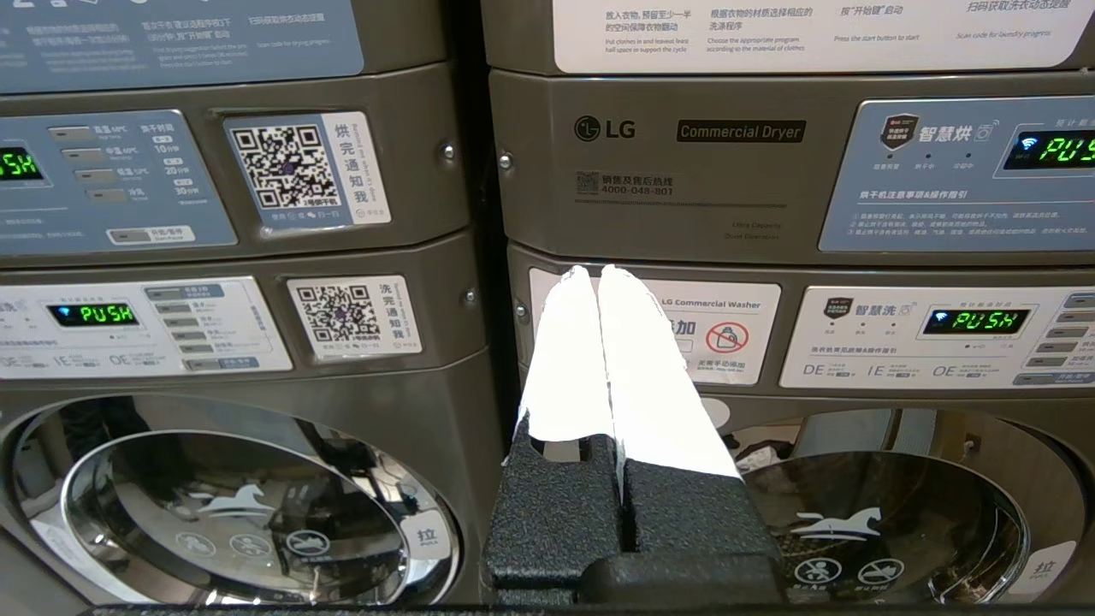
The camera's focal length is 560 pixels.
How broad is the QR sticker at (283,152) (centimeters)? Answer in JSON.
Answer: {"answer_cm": 6.3}
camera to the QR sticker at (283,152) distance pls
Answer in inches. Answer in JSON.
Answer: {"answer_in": 15.7}
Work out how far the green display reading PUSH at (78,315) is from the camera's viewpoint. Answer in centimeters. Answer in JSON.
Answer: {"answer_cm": 48.2}
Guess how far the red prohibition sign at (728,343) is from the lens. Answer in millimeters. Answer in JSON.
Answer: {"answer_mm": 466}
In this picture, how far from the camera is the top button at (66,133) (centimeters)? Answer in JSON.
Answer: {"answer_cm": 37.9}
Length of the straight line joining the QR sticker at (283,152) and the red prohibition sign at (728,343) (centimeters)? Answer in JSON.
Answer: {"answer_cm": 37.4}
